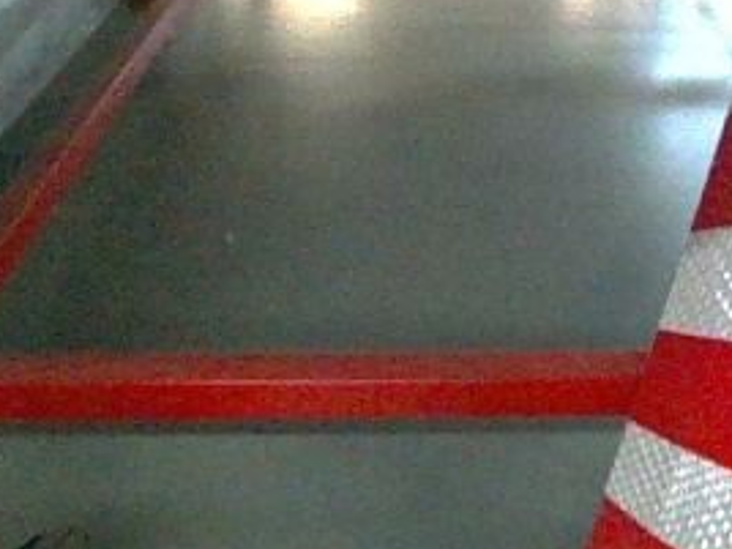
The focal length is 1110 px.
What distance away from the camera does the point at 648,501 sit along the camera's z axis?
0.60 metres

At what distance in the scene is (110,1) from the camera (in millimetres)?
1965

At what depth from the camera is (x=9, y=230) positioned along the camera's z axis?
1102 millimetres

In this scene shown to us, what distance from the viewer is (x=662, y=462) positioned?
1.911 feet
